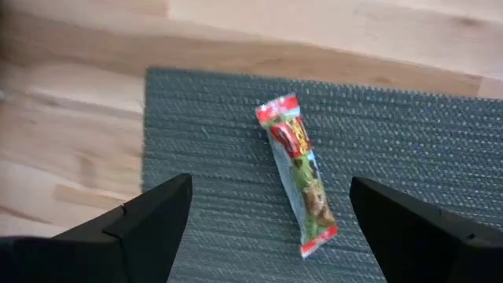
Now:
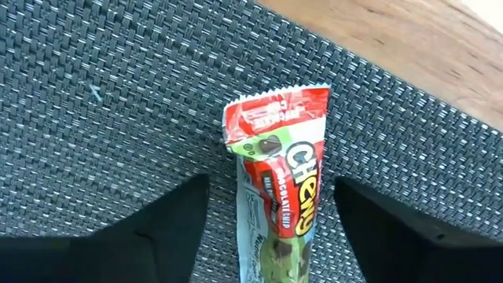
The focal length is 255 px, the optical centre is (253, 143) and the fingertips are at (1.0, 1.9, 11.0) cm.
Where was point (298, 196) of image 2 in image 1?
[296, 137]
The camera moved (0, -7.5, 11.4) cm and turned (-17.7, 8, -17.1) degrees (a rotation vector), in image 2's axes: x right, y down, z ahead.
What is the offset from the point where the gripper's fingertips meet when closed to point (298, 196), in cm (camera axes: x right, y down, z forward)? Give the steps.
In image 1: (296, 137)
Lens distortion: small
Without the rotation = (296, 137) rotated by (17.7, -8, 17.1) degrees = (273, 65)
Shift in y = 65 − 196 = -131 px
Pixels from centre = 65 − 143 = -78 px
Depth = (focal length × move down − pixels from centre × move ahead) / shift = (255 × (-7.5) − (-78) × 11.4) / (-131) = (-1912.5 − (-889.2)) / (-131) = -1023.3 / (-131) = 7.8 cm
Right of the camera = (x − centre x) × depth / focal length = (298 − 253) × 7.8 / 255 = 1.4 cm
Down from the camera = (y − centre y) × depth / focal length = (196 − 143) × 7.8 / 255 = 1.6 cm
Offset = (right, down, depth) − fingertips = (1.4, 1.6, 7.8) − (1.0, 1.9, 11.0) = (0.4, -0.3, -3.2) cm
If I closed now, would that point be between the fingertips? maybe
